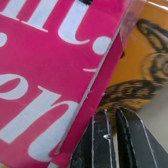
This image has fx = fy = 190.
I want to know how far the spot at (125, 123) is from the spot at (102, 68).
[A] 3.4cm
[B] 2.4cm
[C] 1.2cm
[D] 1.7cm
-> A
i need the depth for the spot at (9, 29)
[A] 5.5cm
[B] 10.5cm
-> B
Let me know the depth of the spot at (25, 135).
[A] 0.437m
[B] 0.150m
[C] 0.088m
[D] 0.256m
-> C
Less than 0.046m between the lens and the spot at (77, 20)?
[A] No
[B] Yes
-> A
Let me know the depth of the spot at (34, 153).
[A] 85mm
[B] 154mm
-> A
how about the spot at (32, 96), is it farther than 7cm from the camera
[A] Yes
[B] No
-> A
